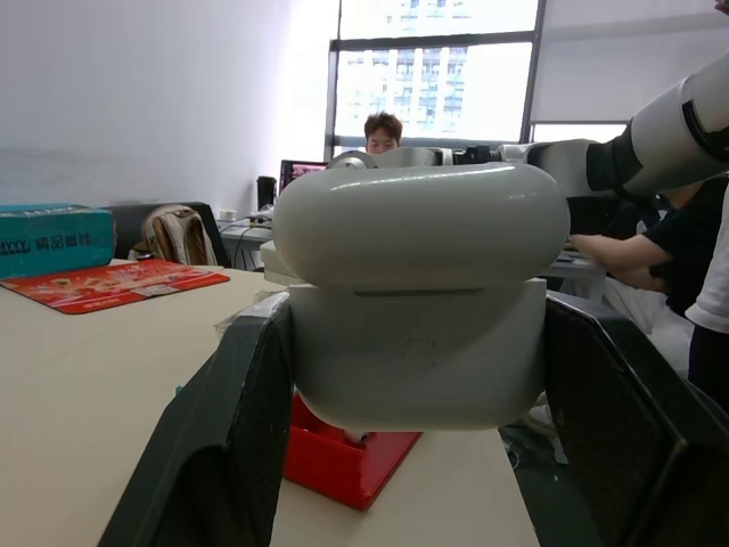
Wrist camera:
What's the depth of the case at (420, 309) in this frame? Reply in plain English.
Relative to the camera, the case at (420, 309) sits at a depth of 89 mm.
how far between the spot at (668, 154) and the spot at (377, 287)
Reply in plain English.
In the real scene, the spot at (668, 154) and the spot at (377, 287) are separated by 311 mm, point to point.
Which is more close to camera, the spot at (633, 326) or the spot at (16, 299)? Reply in plain English.
Between the spot at (16, 299) and the spot at (633, 326), the nearer to the camera turns out to be the spot at (633, 326).
